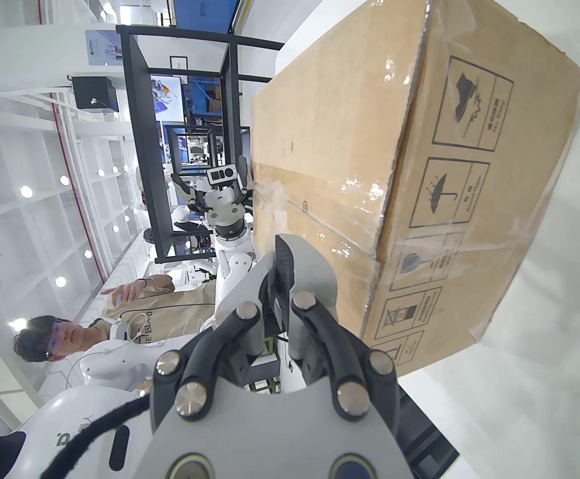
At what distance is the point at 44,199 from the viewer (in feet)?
11.41

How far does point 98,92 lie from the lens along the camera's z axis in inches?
102.56

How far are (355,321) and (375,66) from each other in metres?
0.14

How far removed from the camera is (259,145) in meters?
0.30

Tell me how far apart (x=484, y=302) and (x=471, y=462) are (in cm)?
21.2

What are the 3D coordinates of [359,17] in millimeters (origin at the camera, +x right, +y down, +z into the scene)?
(38, -112, 100)

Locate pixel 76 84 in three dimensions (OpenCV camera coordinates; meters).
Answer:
(-2.608, -1.983, 2.478)

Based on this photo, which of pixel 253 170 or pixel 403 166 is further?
pixel 253 170

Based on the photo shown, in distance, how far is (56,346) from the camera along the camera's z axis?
2.824ft

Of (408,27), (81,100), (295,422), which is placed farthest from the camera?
(81,100)

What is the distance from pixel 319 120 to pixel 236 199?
0.905ft

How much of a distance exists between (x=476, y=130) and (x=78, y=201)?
566.9 centimetres

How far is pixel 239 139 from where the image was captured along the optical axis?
2.629 ft

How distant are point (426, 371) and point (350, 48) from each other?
362 mm

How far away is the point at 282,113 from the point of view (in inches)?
8.32

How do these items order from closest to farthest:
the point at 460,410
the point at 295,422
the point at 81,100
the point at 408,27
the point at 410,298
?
the point at 295,422 → the point at 408,27 → the point at 410,298 → the point at 460,410 → the point at 81,100

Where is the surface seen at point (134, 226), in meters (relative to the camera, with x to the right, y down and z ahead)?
(-3.775, -0.344, 5.457)

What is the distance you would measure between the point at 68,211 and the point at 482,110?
574.1cm

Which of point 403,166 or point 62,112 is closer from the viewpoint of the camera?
point 403,166

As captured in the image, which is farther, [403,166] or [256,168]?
[256,168]

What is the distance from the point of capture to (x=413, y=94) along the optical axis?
8.4cm

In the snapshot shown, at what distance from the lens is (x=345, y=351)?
0.07m

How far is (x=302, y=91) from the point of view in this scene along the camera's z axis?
0.550ft
